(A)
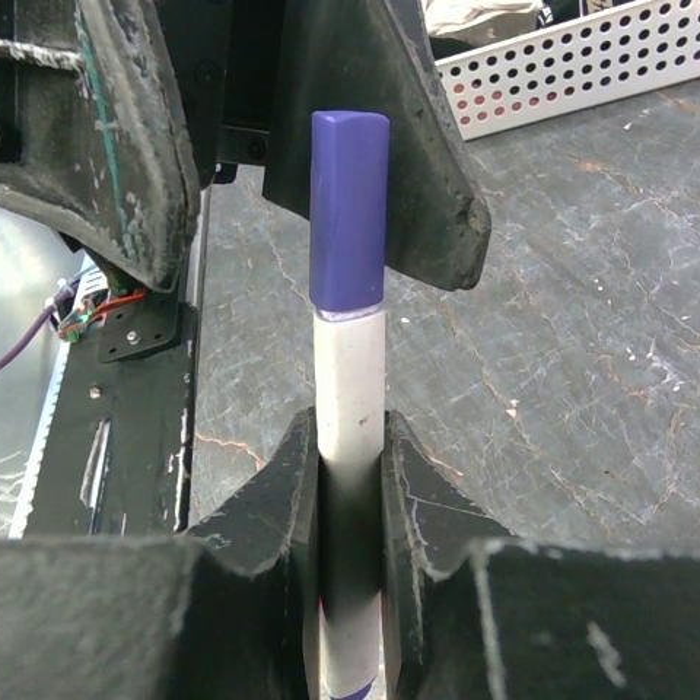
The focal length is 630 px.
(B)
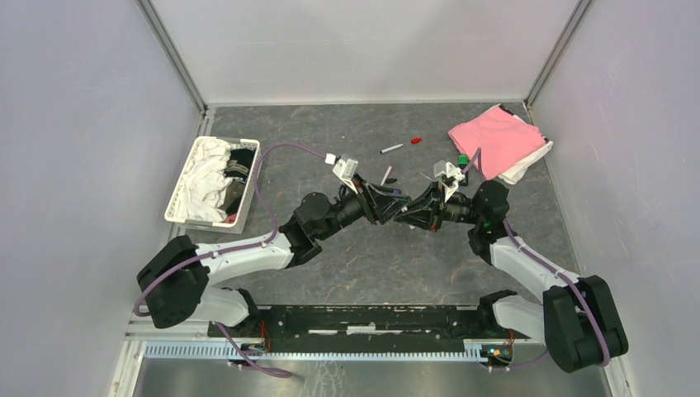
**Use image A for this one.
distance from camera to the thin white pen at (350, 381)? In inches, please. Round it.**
4 in

